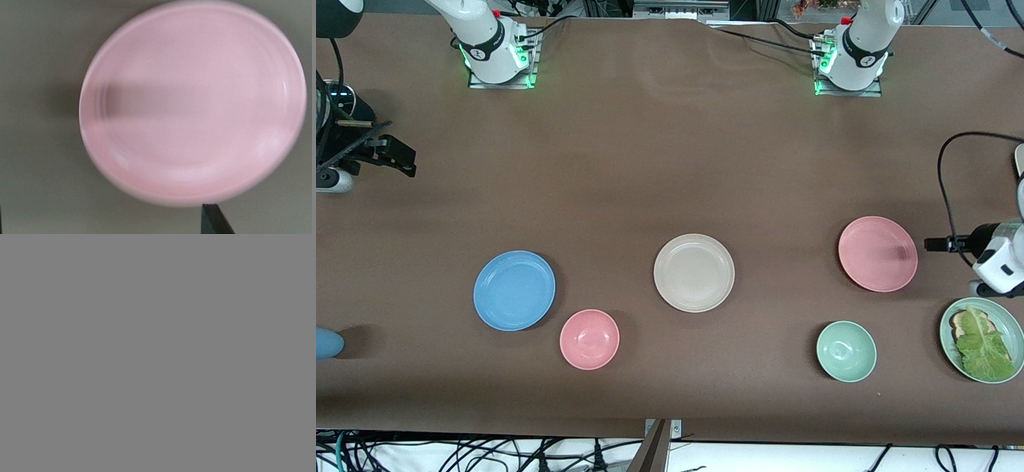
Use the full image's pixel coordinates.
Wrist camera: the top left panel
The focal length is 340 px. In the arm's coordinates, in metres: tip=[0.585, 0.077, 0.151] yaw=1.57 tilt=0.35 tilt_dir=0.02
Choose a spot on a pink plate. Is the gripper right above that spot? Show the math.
Pink plate: at (193, 99)
Going straight down, the gripper lands at: (109, 82)
Offset right in the image ~ 0.077 m
Offset up in the image ~ -0.022 m
Image right, in the arm's axes = (cos(yaw), sin(yaw)) = (cos(1.57), sin(1.57)) = (0.001, 1.000)
Image up, in the arm's axes = (-sin(yaw), cos(yaw)) = (-1.000, 0.001)
Move = offset right * image right + offset up * image up = 0.077 * (0.001, 1.000) + (-0.022) * (-1.000, 0.001) = (0.022, 0.077) m
New position = tip + move = (0.585, 0.077) + (0.022, 0.077) = (0.607, 0.154) m
Distance to move = sqrt(0.022**2 + 0.077**2) = 0.080 m
Lined up (within 0.02 m)? 0.080 >= 0.02, so no
